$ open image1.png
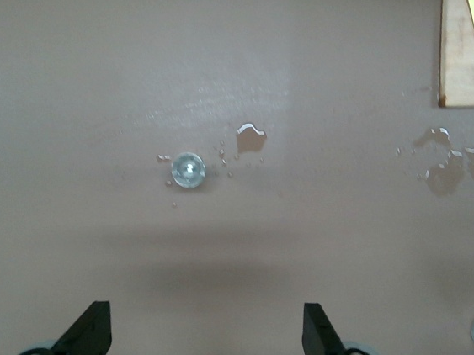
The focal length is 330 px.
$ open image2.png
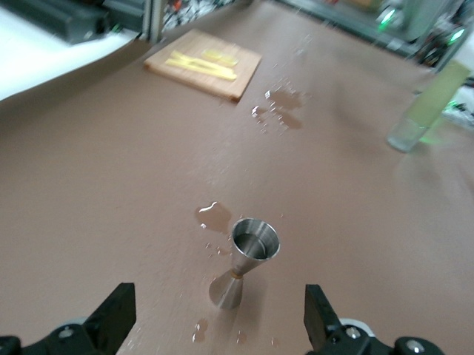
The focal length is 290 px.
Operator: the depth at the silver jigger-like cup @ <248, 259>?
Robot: 277 mm
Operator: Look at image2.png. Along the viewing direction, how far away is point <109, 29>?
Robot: 742 mm
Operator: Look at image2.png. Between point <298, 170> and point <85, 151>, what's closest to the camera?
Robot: Point <85, 151>
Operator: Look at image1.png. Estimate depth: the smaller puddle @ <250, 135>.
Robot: 583 mm
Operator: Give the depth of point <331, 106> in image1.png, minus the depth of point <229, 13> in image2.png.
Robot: -667 mm
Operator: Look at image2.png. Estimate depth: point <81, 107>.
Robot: 510 mm
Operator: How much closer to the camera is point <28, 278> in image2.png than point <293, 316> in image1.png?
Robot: 326 mm
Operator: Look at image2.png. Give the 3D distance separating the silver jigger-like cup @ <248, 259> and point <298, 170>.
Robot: 322 mm
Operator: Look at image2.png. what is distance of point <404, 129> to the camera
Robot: 735 mm
